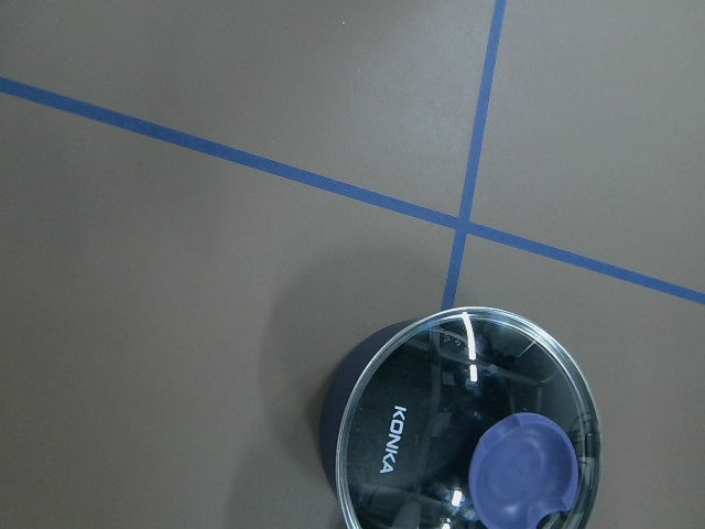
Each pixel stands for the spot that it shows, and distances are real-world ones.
<question>Tell me the distance between the spot at pixel <166, 176> and the spot at pixel <24, 39>.</question>
<answer>Best guess: 13.0 centimetres.</answer>
<question>How far back from the lens is the spot at pixel <226, 151>?</question>
<answer>Maybe 37.4 centimetres.</answer>
<question>Which lies at a shorter distance from the camera: the spot at pixel <462, 139> or the spot at pixel <23, 168>?</question>
<answer>It looks like the spot at pixel <23, 168> is nearer.</answer>
<question>How far would I have to move to get from the spot at pixel <366, 104> to the spot at pixel <73, 425> in a straight line?</question>
<answer>Somewhere around 31.1 centimetres.</answer>
<question>What's the range from the camera to the spot at pixel <24, 39>?</question>
<answer>Maybe 34.4 centimetres.</answer>
<question>How far do you reckon the spot at pixel <462, 139> is from the spot at pixel <226, 151>?</question>
<answer>Close to 19.2 centimetres.</answer>
